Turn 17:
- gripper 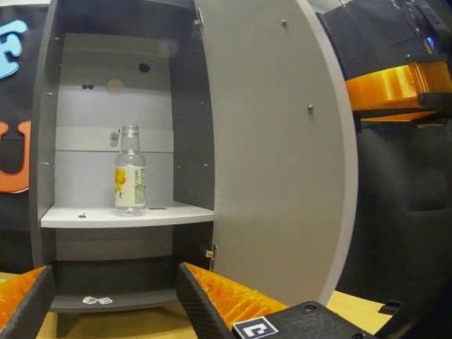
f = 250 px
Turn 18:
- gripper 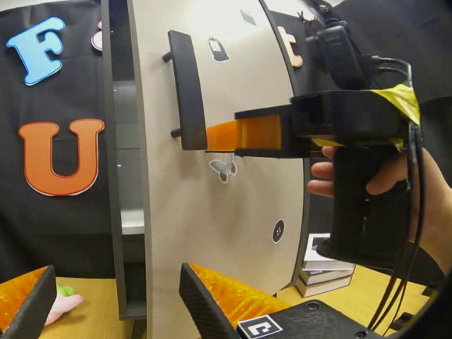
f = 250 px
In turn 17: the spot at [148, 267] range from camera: 0.596 m
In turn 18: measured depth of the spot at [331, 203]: 1.151 m
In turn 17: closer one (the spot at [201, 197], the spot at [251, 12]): the spot at [251, 12]
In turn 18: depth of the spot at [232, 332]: 0.080 m
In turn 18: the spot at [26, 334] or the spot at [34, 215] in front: the spot at [26, 334]
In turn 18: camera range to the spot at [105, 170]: 0.729 m
